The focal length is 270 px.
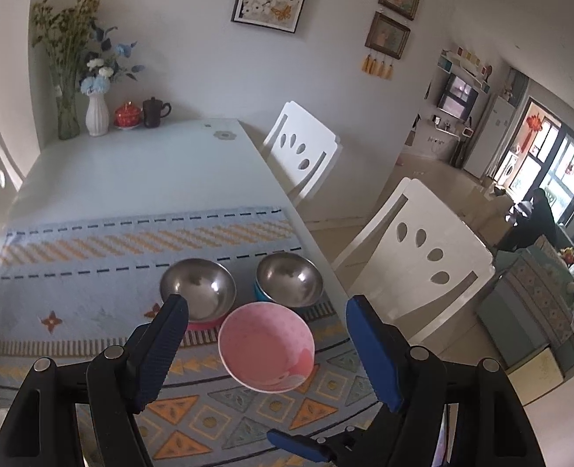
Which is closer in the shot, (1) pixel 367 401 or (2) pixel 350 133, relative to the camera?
(1) pixel 367 401

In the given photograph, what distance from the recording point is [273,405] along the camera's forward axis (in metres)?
0.339

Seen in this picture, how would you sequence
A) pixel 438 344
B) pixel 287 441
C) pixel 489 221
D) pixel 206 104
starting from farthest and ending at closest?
1. pixel 489 221
2. pixel 438 344
3. pixel 206 104
4. pixel 287 441

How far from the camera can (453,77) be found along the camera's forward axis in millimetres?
2878

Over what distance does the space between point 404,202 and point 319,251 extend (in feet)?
1.041

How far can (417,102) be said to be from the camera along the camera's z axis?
1.352 m

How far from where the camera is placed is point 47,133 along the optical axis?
0.605 meters

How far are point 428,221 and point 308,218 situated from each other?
3.638 feet

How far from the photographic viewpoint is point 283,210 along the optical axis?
0.676m

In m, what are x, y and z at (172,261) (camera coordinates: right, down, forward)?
(-0.216, 0.053, 0.474)

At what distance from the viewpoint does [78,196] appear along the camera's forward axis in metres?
0.513

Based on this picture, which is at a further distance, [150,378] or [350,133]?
[350,133]

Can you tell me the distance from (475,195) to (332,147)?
2.926 m

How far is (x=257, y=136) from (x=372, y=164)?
799mm

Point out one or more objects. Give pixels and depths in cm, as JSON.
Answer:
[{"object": "table", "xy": [145, 172], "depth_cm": 64.4}, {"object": "pink bowl", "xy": [266, 345], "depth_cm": 40.6}]

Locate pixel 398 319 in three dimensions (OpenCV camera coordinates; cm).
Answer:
(32.2, 24.5, 69.8)

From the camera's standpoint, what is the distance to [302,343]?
1.245 ft

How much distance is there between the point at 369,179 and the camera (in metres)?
1.683
